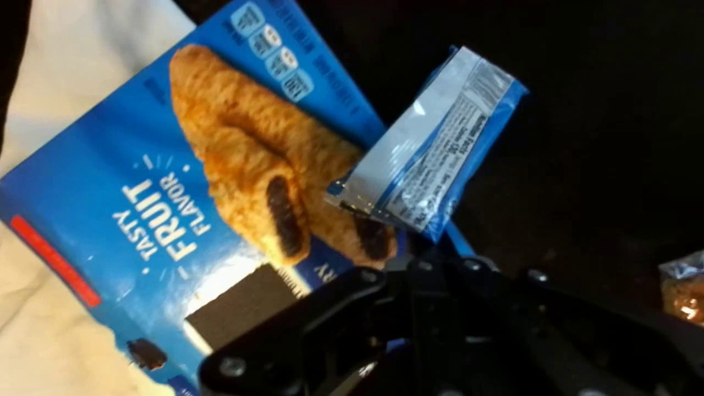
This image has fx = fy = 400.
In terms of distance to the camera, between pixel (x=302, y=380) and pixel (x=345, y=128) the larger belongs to pixel (x=345, y=128).
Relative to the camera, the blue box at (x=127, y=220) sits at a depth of 17.7 cm.
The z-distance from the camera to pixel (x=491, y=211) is 26.5 cm.
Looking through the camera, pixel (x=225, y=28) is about 17.0 cm away.
